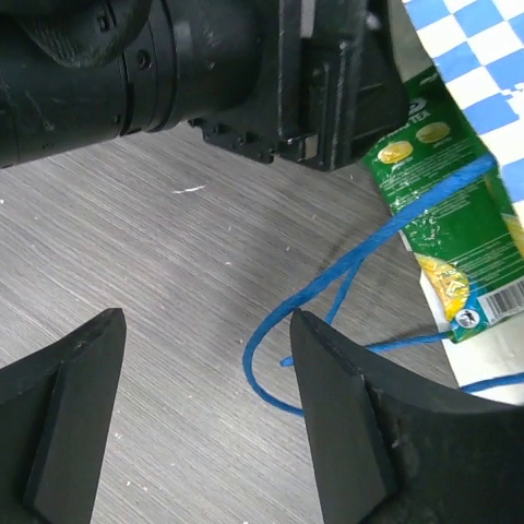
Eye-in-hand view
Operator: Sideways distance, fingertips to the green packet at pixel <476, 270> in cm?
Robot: Right: 14.9 centimeters
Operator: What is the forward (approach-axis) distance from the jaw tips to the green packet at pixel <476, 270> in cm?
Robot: 6.8 centimeters
